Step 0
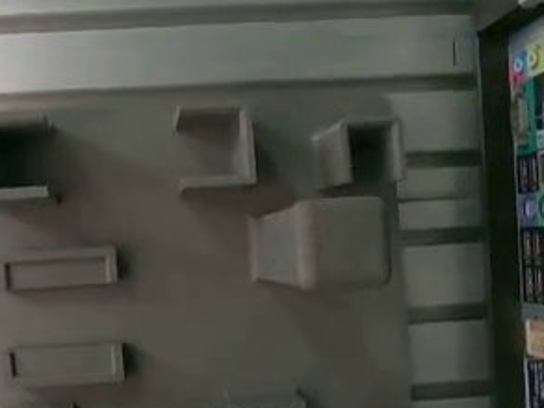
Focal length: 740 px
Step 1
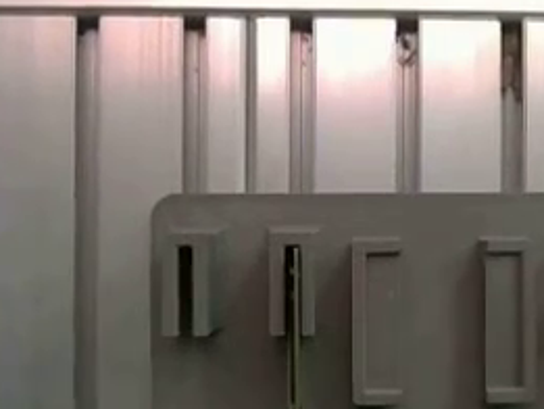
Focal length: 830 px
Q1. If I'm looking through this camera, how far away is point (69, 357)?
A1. 31.0 cm

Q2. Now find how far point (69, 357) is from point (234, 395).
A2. 6.3 cm

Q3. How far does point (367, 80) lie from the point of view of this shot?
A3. 31.0 cm

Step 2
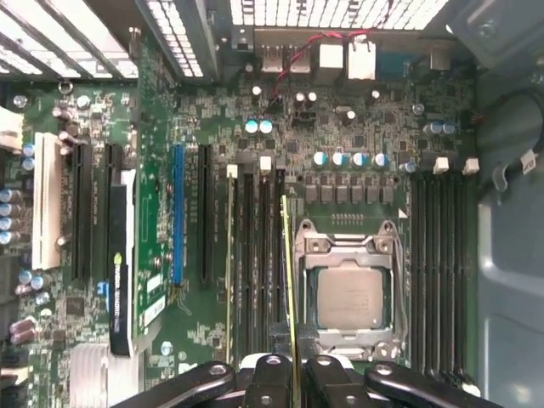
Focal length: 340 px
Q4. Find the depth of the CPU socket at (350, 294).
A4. 22.2 cm

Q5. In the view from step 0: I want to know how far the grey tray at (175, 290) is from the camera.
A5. 36.0 cm

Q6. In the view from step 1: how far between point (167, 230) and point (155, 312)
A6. 3.0 cm

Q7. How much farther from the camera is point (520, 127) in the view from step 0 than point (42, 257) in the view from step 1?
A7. 5.9 cm

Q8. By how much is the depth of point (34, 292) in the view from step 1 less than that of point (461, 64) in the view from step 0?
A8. 8.8 cm

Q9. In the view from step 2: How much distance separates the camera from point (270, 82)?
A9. 22.6 cm

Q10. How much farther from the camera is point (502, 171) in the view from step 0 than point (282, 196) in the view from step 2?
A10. 16.2 cm

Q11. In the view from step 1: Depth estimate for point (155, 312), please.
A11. 30.3 cm

